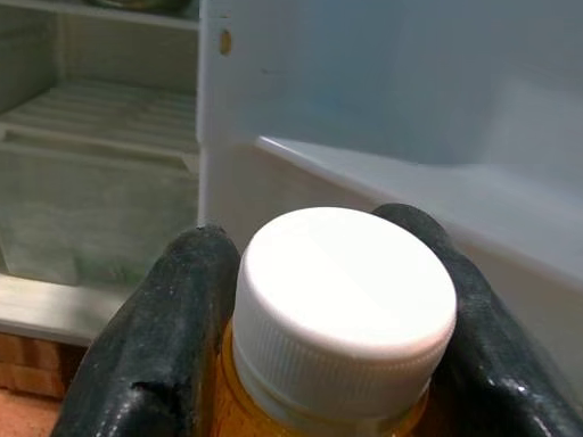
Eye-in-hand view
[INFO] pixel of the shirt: no shirt in this image
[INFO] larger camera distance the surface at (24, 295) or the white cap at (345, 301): the surface at (24, 295)
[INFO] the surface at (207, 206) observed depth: 33.3 cm
